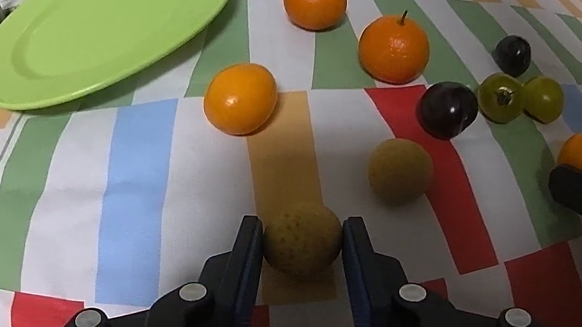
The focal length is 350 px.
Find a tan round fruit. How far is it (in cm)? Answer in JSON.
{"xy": [302, 238], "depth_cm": 11.0}
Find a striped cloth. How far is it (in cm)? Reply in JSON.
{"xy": [133, 149], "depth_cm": 16.0}
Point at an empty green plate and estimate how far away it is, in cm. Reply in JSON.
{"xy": [98, 29], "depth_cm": 22.6}
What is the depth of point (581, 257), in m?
0.125
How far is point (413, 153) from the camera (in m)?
0.139
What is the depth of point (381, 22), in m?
0.182
